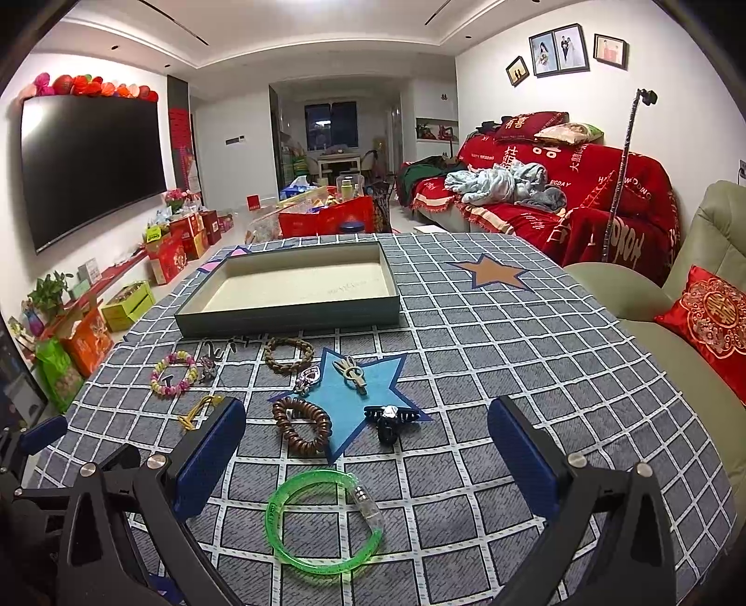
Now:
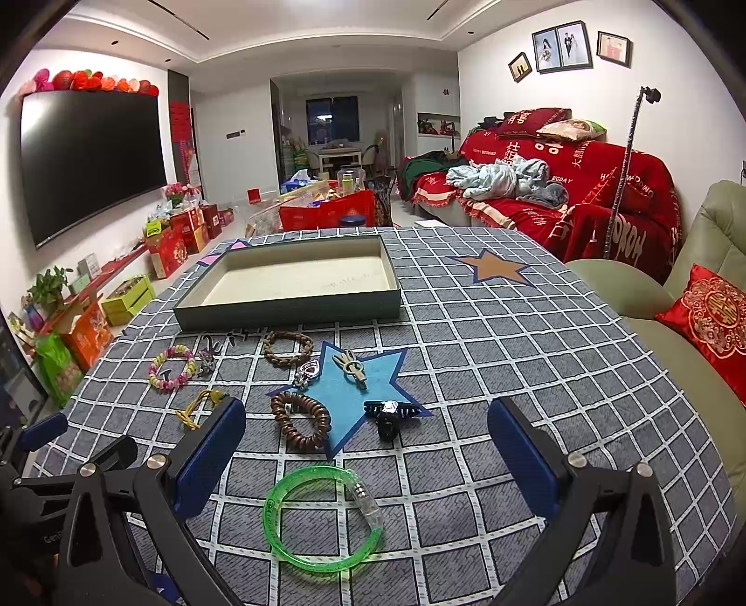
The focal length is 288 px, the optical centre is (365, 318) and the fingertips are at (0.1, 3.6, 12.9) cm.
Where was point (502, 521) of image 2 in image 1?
[502, 523]
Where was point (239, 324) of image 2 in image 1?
[240, 330]
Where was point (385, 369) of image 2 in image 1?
[385, 375]
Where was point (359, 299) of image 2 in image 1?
[359, 306]
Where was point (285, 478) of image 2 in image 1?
[287, 482]
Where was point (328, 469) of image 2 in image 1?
[329, 473]
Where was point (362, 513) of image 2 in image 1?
[363, 516]
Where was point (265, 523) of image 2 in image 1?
[267, 527]
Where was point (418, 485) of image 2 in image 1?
[418, 488]
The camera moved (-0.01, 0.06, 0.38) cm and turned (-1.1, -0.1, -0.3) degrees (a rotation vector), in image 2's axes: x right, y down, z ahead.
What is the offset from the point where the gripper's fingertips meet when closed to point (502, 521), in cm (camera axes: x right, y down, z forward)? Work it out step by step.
Same point in image 1: (502, 523)
Lens distortion: too large to triangulate
Depth: about 13.4 cm
Right of the camera: about 8.8 cm
Down from the camera: about 13.0 cm
From the fingertips = (right, down, depth) - fingertips = (8.8, 13.0, 13.4) - (0.1, 3.6, 12.9) = (8.7, 9.4, 0.5) cm
Would the fingertips close on that exact spot? no
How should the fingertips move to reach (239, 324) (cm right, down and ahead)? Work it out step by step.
Same point in image 1: (240, 330)
Lens distortion: small
Corrected for the turn = (240, 330) rotated by (1.1, 0.1, 0.3) degrees = (241, 324)
Shift in x = 241 - 239 = 2 px, too small to triangulate
Depth: about 32.5 cm
Right of the camera: about -15.2 cm
Down from the camera: about 0.7 cm
From the fingertips = (right, down, depth) - fingertips = (-15.2, 0.7, 32.5) - (0.1, 3.6, 12.9) = (-15.3, -2.9, 19.6) cm
Would the fingertips close on that exact spot? no
